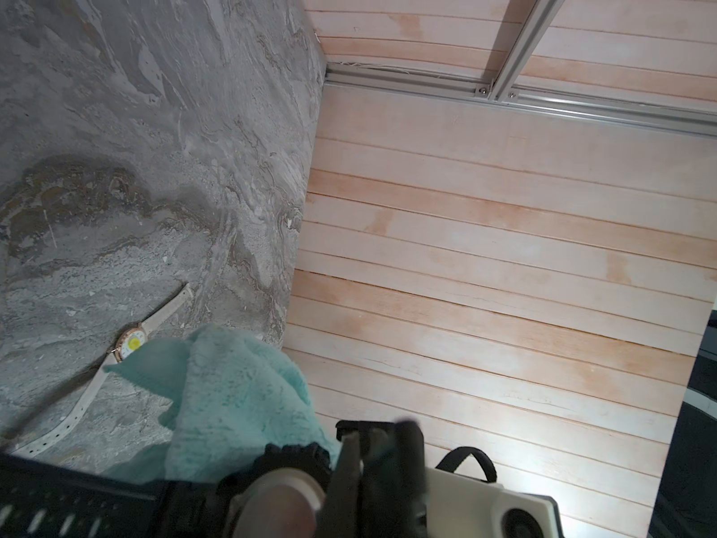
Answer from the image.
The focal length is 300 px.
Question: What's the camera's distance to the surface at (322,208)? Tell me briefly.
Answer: About 73.7 cm.

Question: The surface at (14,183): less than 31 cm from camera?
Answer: yes

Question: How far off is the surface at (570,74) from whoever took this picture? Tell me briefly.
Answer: The camera is 56.0 cm from the surface at (570,74).

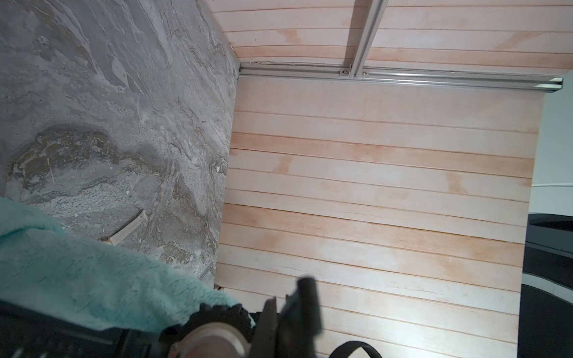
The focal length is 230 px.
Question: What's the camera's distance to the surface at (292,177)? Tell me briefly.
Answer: About 75.2 cm.

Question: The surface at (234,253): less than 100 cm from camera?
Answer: yes

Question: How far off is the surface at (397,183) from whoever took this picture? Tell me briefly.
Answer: The camera is 71.8 cm from the surface at (397,183).

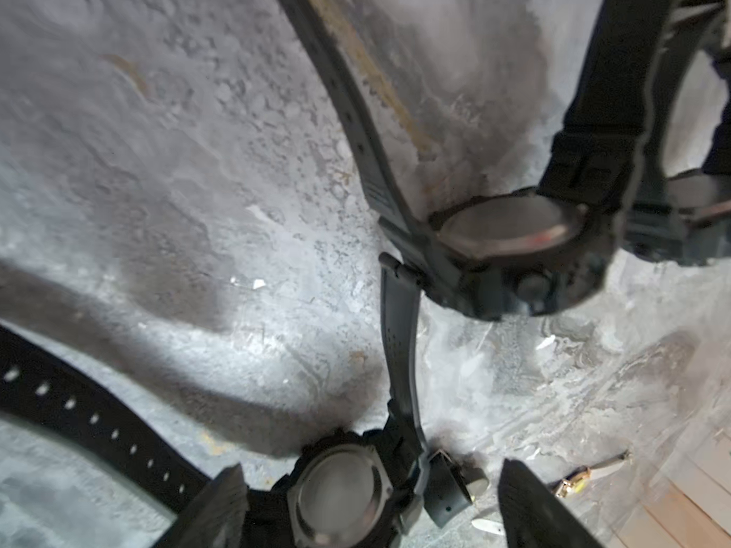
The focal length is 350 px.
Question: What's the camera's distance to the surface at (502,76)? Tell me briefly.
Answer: About 10.7 cm.

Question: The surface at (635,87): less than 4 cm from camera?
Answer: no

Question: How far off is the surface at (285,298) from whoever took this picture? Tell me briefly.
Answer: The camera is 11.6 cm from the surface at (285,298).

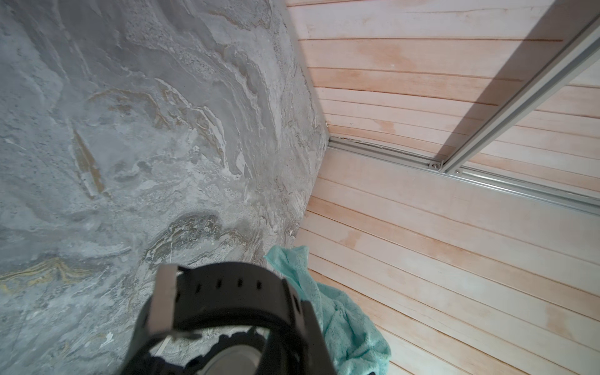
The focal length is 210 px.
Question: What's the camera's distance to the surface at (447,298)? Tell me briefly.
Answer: About 60.9 cm.

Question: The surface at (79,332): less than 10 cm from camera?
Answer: no

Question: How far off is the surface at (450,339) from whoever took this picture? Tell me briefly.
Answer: The camera is 59.3 cm from the surface at (450,339).

